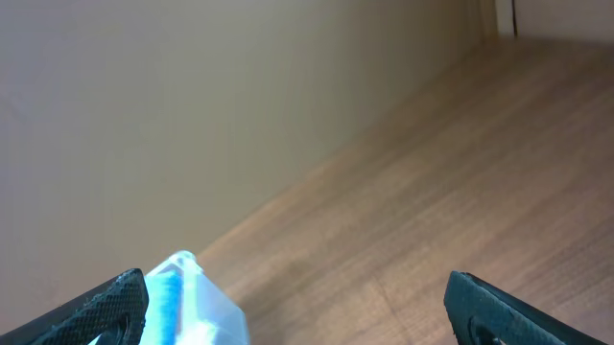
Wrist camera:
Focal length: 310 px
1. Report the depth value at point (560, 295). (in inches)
11.2 inches.
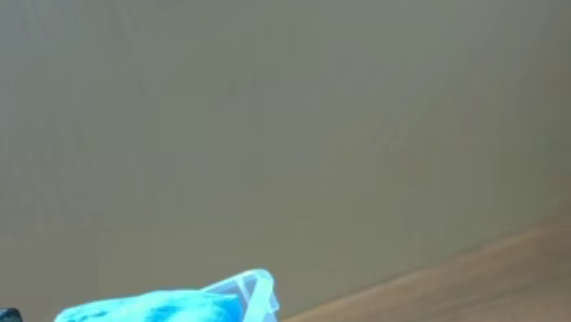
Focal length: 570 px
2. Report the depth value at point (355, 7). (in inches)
22.1 inches.
